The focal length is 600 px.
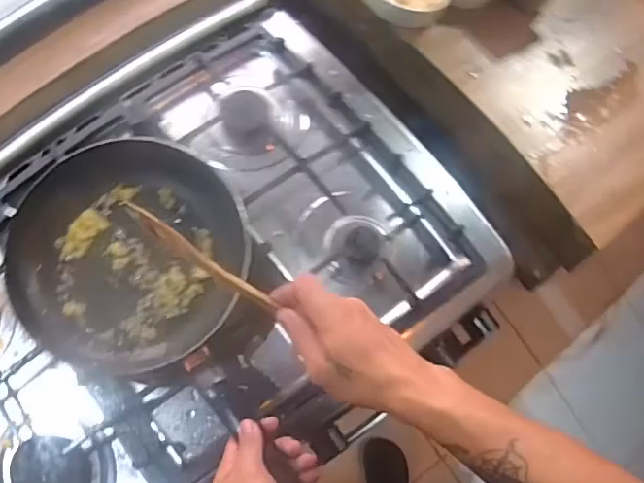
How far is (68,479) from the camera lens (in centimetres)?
60.8

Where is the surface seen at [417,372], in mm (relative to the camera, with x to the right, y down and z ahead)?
(81, 107, 490)

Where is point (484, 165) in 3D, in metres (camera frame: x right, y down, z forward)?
(0.243, -0.121, 0.875)

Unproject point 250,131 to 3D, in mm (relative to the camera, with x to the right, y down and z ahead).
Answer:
(-93, -153, 814)

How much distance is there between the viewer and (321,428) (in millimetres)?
732

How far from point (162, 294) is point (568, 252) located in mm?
529

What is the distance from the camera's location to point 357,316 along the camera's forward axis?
52.3 cm

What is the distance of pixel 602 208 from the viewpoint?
2.478 feet

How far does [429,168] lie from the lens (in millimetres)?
788

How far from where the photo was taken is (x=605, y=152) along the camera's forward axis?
0.80 metres

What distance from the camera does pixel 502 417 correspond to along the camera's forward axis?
0.45 m

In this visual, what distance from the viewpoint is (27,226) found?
64.3cm

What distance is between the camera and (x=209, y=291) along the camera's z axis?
675mm
